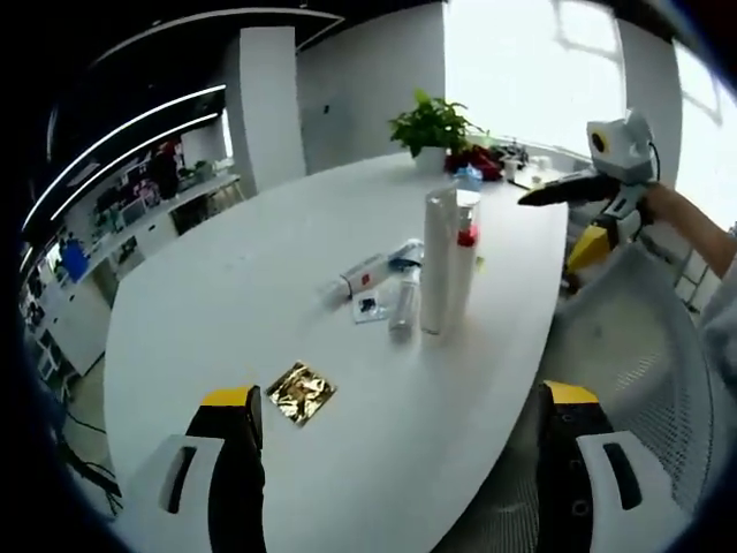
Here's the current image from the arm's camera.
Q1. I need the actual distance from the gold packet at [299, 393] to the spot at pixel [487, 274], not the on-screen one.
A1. 33.8 centimetres

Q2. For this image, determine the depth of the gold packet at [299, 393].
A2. 24.3 centimetres

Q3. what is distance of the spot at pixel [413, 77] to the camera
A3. 178.1 centimetres

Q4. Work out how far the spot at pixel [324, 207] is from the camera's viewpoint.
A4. 69.5 centimetres

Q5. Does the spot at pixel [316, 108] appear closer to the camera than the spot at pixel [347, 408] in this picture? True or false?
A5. false

